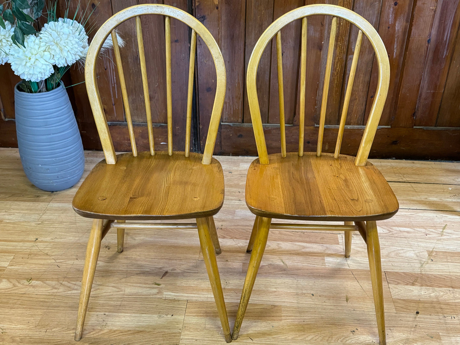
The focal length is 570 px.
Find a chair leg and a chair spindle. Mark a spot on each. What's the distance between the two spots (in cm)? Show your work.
Chair leg: at (213, 274), depth ≈ 150.7 cm
Chair spindle: at (326, 85), depth ≈ 161.0 cm
Difference in the image plane ≈ 60.0 cm
Depth difference = 161.0 − 150.7 = 10.3 cm
Total distance = √(difference in the image plane² + depth difference²) = √(60.0² + 10.3²) = 60.9 cm
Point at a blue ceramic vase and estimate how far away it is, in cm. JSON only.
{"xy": [48, 139], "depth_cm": 205.7}
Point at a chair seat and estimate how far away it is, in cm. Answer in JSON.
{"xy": [319, 189], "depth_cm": 151.1}
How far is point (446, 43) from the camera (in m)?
2.167
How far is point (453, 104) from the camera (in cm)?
228.7
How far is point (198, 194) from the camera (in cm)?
148.1
